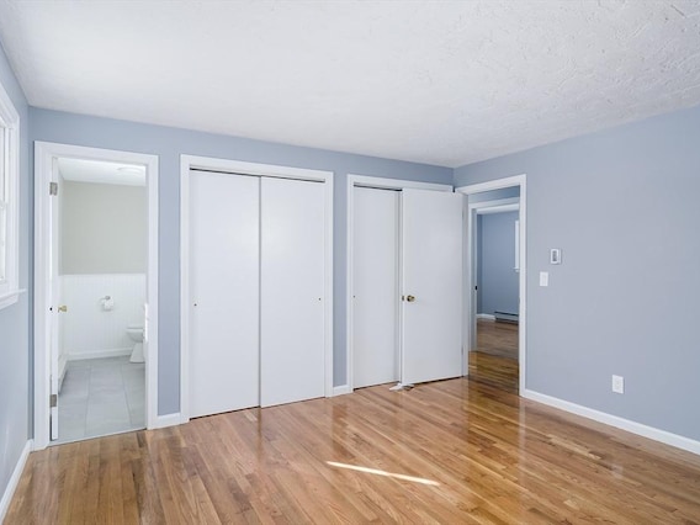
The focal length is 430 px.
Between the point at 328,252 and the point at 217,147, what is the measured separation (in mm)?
1390

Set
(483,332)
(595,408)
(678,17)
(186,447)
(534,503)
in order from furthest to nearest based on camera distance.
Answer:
1. (483,332)
2. (595,408)
3. (186,447)
4. (534,503)
5. (678,17)

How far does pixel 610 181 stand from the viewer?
11.7 ft

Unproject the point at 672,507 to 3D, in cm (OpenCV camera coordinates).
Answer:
(175, 133, 234)

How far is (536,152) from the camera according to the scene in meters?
4.15

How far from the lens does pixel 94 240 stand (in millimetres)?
5878

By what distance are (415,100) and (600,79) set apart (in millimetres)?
1115

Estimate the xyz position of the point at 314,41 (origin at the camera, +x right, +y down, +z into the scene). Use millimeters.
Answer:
(-176, -1107, 2150)

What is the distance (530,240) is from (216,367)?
319 centimetres

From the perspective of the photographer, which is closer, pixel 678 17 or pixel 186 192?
pixel 678 17

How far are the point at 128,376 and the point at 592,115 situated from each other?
5.27 metres

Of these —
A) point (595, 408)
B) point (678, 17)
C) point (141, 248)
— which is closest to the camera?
point (678, 17)

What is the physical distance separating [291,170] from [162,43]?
6.27 feet

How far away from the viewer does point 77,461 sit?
2.86 m

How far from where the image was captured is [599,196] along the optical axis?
11.9ft

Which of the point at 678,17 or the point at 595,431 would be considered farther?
the point at 595,431

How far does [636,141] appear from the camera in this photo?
11.1ft

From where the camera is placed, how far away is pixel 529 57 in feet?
7.60

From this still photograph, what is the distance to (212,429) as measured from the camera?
341 cm

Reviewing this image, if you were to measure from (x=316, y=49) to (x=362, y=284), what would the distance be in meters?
2.69

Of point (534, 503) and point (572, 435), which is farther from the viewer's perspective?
point (572, 435)

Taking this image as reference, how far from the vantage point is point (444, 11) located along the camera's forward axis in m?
1.89

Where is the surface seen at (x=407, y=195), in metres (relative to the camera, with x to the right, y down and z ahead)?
(0.61, -0.72, 4.59)
